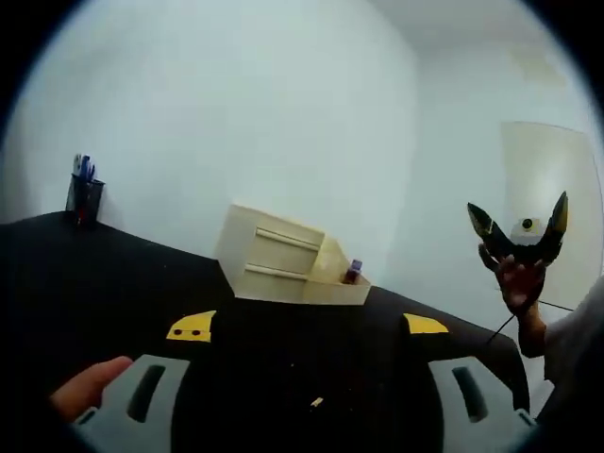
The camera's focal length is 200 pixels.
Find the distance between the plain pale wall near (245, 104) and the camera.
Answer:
Its depth is about 44 cm.
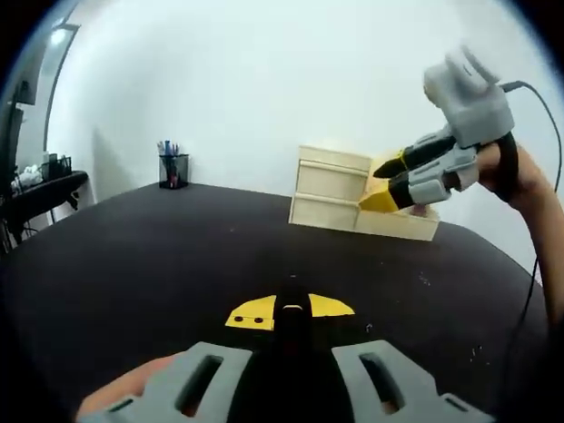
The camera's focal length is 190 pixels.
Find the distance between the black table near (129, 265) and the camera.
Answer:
Its depth is about 17 cm.
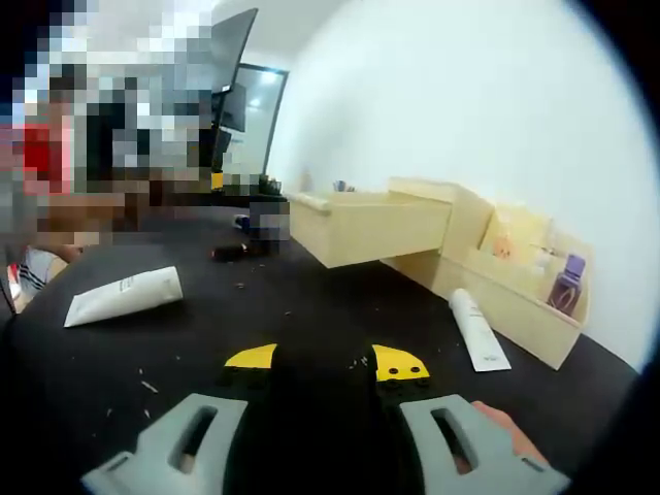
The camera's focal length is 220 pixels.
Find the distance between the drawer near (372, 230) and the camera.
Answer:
Its depth is about 20 cm.
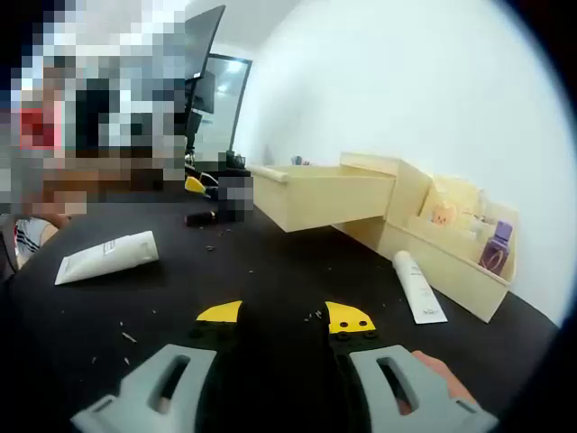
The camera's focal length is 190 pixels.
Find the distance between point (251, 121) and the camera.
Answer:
Its depth is about 170 cm.
